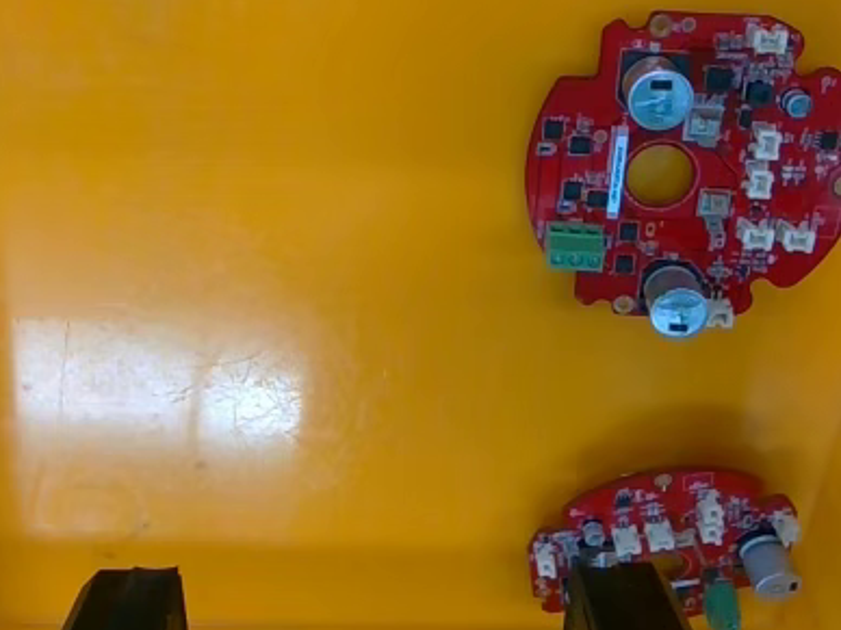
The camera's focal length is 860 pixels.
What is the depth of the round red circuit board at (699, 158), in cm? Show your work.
True size ≈ 9.0 cm
Edges: (575, 289), (801, 52)
Size in pixels = sqrt((801 - 575)^2 + (289 - 52)^2) = 327 px
Depth = focal length * true size / size in pixels = 860 * 9.0 / 327 = 23.7 cm
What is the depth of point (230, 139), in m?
0.239
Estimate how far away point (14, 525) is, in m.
0.293
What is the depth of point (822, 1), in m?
0.226
